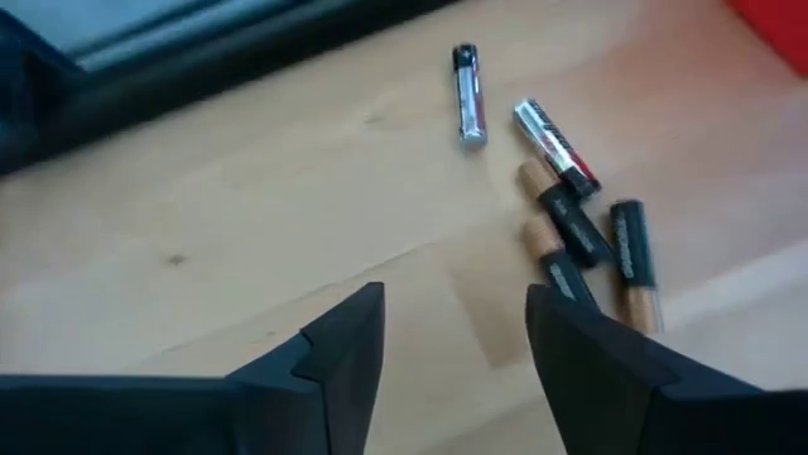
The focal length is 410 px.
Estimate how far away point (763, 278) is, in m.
0.130
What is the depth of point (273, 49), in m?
0.171
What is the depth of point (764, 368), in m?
0.122
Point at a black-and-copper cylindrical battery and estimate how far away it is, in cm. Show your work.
Position in the image: (587, 247)
Edge pixels: (525, 161), (598, 262)
Span in the image = sqrt((598 - 525)**2 + (262 - 161)**2) = 125 px
True span ~ 4.3 cm
Distance from the camera = focal length * true span / span in the image = 410 * 4.3 / 125 = 14.1 cm
